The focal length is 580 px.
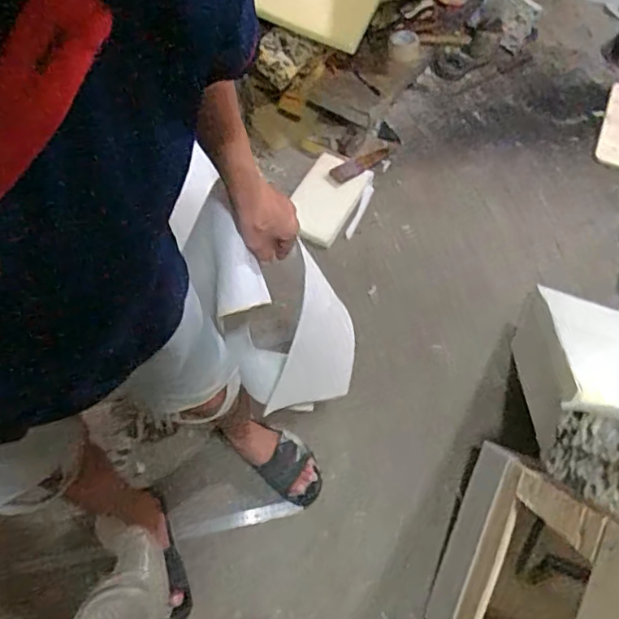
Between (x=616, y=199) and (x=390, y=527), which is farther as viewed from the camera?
(x=616, y=199)

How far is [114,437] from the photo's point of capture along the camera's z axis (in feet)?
4.22

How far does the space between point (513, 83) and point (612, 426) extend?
178.7 cm

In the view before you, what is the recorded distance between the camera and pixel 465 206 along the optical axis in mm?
1810

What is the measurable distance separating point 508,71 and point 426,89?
0.992ft

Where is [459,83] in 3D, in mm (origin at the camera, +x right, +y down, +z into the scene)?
(541, -817, 2102)

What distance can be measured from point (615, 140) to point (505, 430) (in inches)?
45.22

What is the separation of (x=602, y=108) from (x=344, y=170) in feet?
3.24

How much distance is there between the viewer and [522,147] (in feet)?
6.46

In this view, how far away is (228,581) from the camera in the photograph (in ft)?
3.88

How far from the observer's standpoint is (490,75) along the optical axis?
2.08 meters

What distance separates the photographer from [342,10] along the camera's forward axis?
60.18 inches

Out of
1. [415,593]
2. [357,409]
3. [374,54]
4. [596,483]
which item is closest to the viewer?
[596,483]

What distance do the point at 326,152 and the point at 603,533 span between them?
142.5 centimetres

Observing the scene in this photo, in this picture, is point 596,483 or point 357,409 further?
point 357,409

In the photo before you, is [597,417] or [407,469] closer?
[597,417]

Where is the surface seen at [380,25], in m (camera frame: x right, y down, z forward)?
(0.228, -0.910, 1.867)

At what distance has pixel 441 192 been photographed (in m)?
1.84

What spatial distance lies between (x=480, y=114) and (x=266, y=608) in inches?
66.05

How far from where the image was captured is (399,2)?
1.93m

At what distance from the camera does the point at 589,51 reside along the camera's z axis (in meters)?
2.20

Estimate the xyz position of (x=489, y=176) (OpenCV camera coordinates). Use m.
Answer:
(0.585, -0.432, 1.895)

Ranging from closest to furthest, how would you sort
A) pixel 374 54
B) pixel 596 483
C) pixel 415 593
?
pixel 596 483 < pixel 415 593 < pixel 374 54
